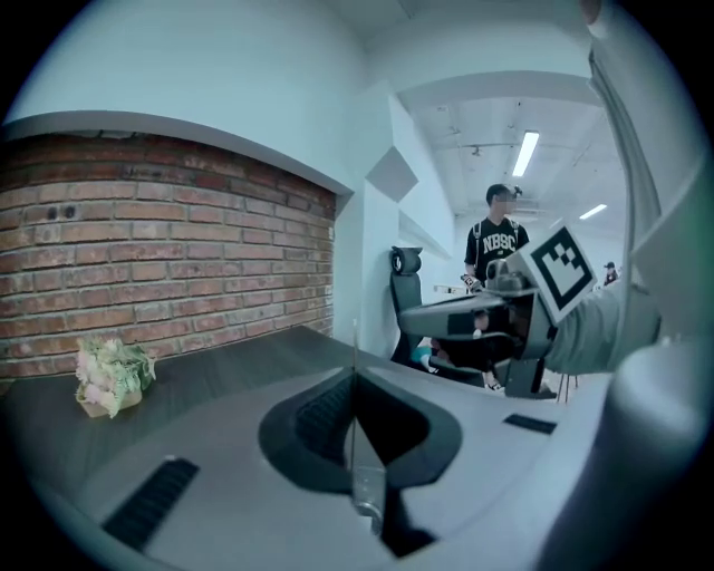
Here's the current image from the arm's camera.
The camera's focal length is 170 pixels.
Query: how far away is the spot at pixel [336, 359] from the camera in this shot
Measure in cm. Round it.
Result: 48cm
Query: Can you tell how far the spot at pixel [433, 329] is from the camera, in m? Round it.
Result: 0.15m
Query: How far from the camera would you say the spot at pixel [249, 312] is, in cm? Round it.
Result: 55cm
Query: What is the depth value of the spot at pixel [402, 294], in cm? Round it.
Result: 85cm
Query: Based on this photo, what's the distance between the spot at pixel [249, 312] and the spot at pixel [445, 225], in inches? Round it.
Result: 138in
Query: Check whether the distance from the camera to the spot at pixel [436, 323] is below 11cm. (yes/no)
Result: no
